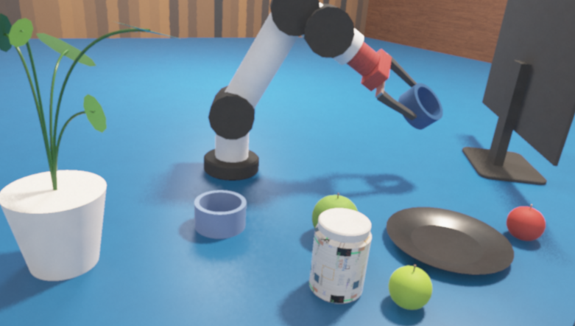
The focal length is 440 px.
Q1. Tell me how far into the scene the point at (25, 217) sits, measured from the camera. Roughly is fine. Tell me briefly.
A1. Approximately 58 centimetres.

Q2. I need to know which of the jar at (340, 255) and the monitor at (537, 79) is farther from the camera. Tell me briefly.
A2. The farther one is the monitor.

Q3. Tell me how far into the scene the point at (394, 234) sits, measured from the camera. Roughly is fine. Tell me briefly.
A3. Roughly 79 centimetres from the viewpoint.

Q4. Is the point at (224, 245) nearer the camera than the point at (428, 287), or is it the reverse? Tell me briefly.
A4. Looks like the point at (428, 287).

Q5. I need the actual distance from the jar at (340, 255) to the monitor at (537, 79), not the on-screen one. Roughly is fine. Tell me briefly.
A5. About 75 centimetres, straight-line.

